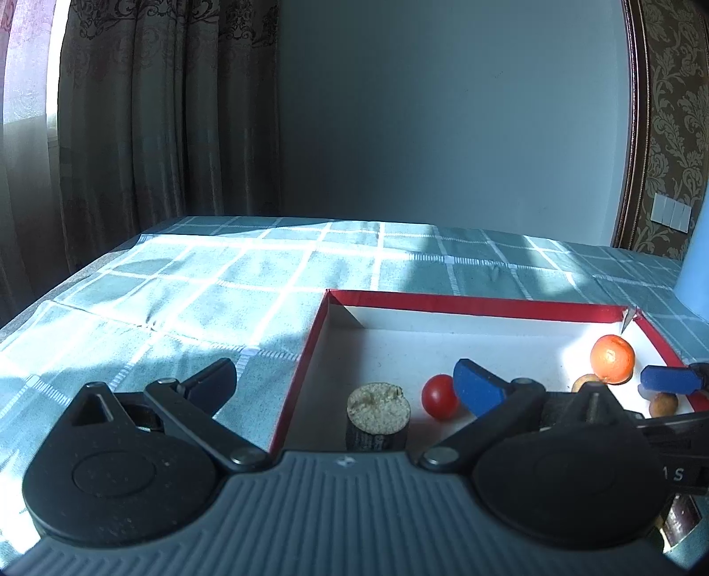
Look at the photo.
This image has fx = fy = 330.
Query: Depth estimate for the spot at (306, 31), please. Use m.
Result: Looks like 0.965 m.
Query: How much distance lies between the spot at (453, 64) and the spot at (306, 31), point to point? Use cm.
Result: approx 55.3 cm
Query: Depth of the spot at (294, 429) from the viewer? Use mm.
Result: I'd say 172 mm.
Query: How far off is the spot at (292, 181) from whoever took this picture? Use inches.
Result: The spot at (292, 181) sits about 48.7 in away.
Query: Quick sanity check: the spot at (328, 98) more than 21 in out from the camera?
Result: yes
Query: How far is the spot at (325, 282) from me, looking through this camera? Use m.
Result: Close to 0.362 m.
